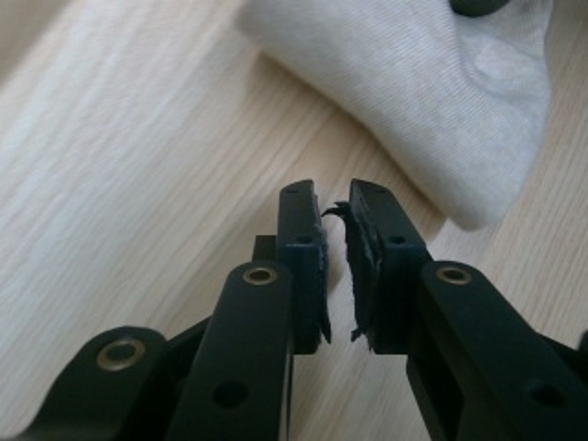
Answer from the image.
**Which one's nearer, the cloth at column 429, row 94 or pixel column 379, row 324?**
pixel column 379, row 324

